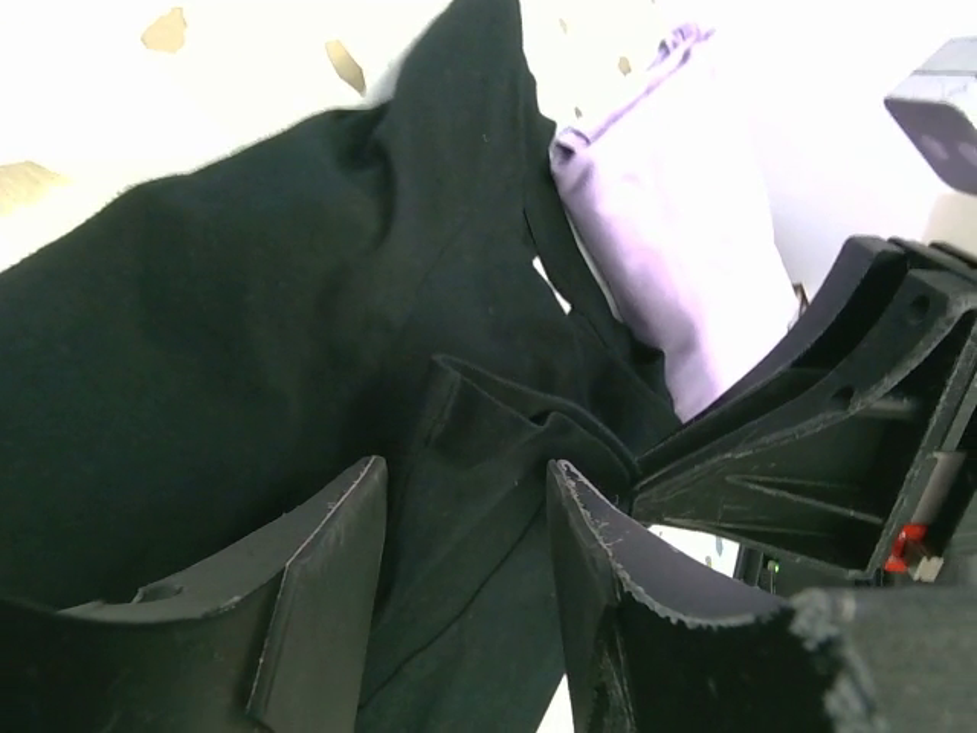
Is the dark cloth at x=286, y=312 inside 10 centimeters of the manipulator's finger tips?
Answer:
yes
